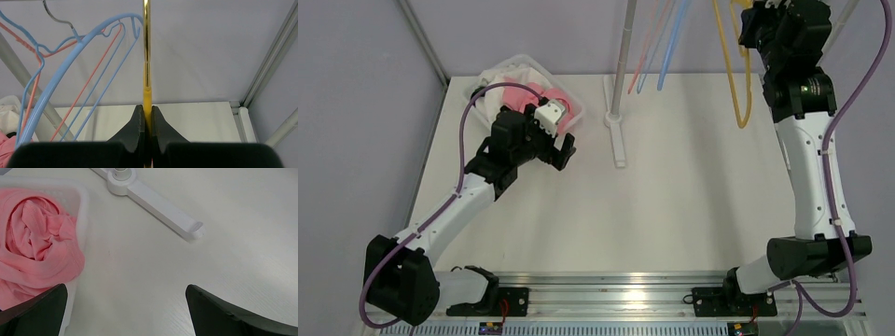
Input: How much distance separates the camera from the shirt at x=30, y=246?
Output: Approximately 23.9 centimetres.
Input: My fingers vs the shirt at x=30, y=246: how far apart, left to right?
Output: Best guess: 11.7 centimetres left.
